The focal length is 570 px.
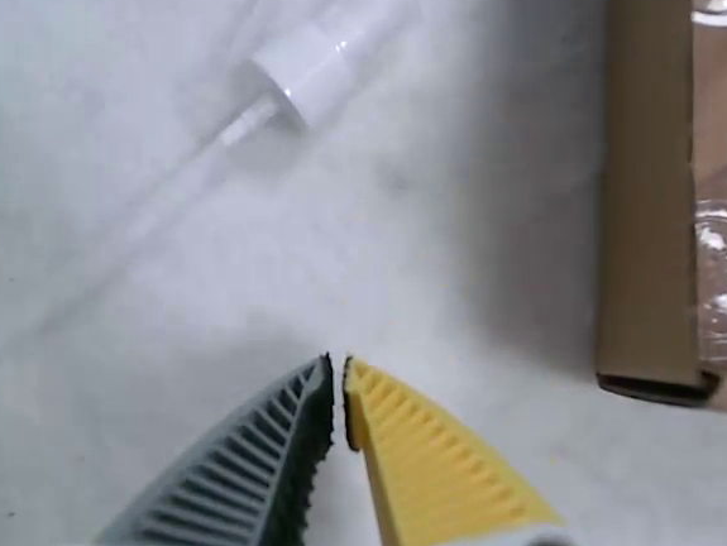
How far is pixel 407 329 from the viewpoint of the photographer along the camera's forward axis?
0.147m

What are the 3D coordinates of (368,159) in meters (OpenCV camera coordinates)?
(0.001, -0.031, 0.154)

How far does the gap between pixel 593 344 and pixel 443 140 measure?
0.065m

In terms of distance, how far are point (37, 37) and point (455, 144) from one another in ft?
0.410

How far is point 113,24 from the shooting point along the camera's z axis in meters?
0.165

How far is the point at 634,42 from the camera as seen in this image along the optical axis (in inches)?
5.30

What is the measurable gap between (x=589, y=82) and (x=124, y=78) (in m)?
0.129

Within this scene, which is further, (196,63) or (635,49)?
(196,63)

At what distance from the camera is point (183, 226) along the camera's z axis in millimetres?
155

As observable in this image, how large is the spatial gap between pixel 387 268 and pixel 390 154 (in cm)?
3.1

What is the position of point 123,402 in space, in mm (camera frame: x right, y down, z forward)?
(-62, 33, 149)

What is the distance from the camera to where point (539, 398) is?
0.141 meters

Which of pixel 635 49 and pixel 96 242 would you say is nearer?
pixel 635 49

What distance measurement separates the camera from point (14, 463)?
148 mm

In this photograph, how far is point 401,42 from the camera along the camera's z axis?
15.8cm

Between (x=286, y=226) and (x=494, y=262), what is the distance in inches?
2.20

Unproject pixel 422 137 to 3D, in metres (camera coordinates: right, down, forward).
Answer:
(0.016, -0.037, 0.154)

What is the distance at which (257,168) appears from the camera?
0.156m

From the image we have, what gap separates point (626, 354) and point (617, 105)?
6.3 cm

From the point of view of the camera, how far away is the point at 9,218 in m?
0.159
